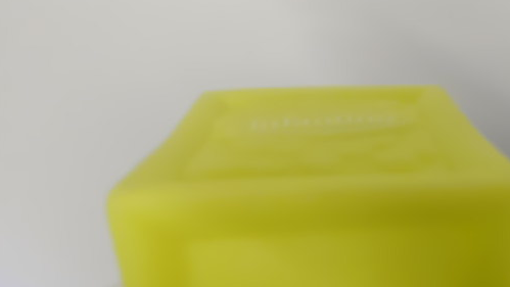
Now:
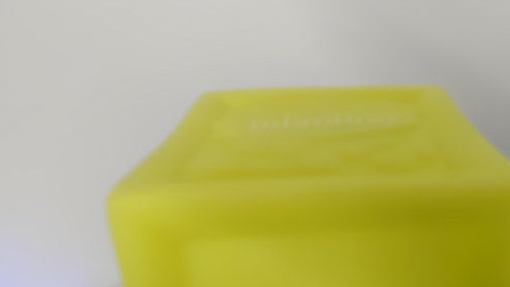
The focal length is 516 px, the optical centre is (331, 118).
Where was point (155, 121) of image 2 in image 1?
[126, 146]
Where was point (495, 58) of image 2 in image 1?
out of view
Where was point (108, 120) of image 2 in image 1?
[71, 145]
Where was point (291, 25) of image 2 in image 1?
[285, 33]
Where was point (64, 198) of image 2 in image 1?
[22, 235]
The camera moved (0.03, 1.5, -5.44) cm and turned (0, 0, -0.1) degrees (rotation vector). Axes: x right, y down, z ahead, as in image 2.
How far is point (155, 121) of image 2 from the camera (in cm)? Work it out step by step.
In image 1: (126, 146)
Lens distortion: small
Without the rotation = (126, 146) rotated by (0, 0, 0.1) degrees = (126, 146)
Parallax in x = 126 − 155 = -29 px
Pixels from centre = 126 − 331 = -205 px
Depth = (focal length × move right − pixels from centre × move ahead) / parallax = (516 × 0.03 − (-205) × (-5.44)) / (-29) = (15.48 − 1115.2) / (-29) = -1099.72 / (-29) = 37.9 cm
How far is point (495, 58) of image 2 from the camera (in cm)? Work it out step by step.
In image 1: out of view, so can't triangulate
Estimated depth ≈ 36.5 cm
